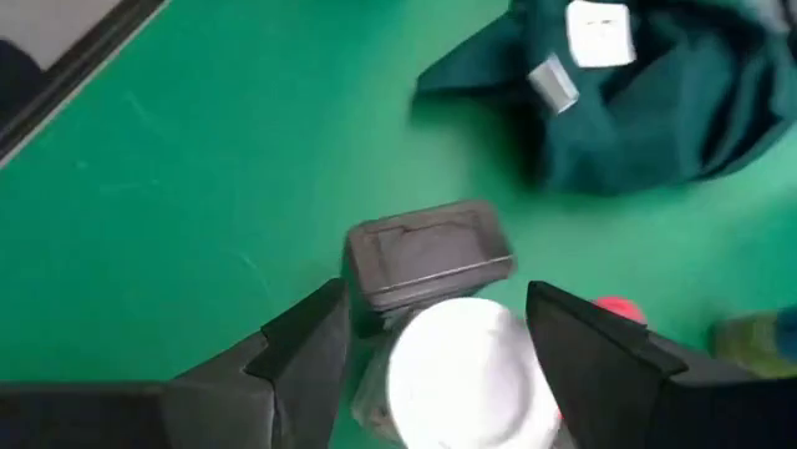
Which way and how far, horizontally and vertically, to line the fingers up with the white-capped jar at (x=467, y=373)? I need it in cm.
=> Move 0.5 cm right and 1.5 cm down to align with the white-capped jar at (x=467, y=373).
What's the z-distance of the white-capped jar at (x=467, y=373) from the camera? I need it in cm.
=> I'd estimate 10.3 cm.
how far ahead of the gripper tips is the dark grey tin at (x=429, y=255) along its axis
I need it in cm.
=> Still 3.3 cm.
